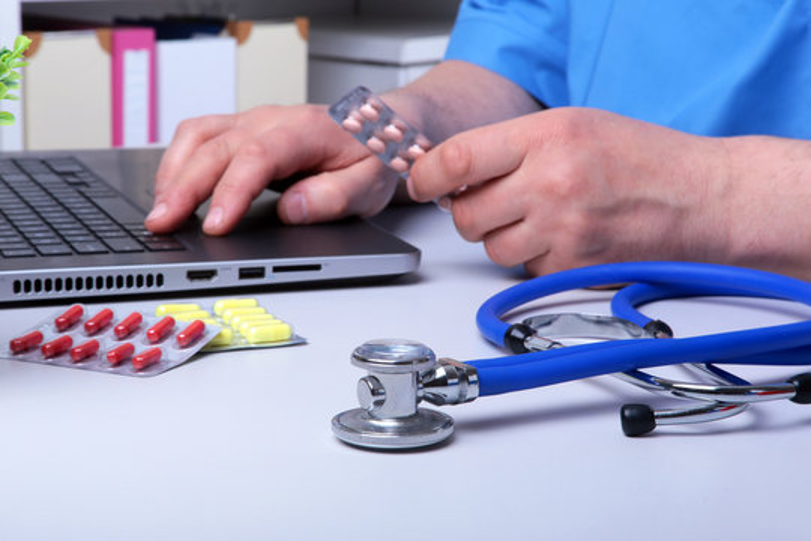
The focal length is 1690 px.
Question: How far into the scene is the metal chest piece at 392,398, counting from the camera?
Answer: 0.77 metres

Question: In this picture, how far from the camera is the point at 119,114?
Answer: 2.16 metres

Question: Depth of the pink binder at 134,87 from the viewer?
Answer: 2.17 metres

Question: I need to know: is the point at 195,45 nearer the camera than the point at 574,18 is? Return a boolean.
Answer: False

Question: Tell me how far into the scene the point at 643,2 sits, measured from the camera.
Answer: 1.26 metres

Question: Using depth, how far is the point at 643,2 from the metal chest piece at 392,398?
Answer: 0.58 metres

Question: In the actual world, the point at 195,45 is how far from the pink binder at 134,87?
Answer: 0.11 metres

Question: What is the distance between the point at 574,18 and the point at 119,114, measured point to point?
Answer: 0.98 metres

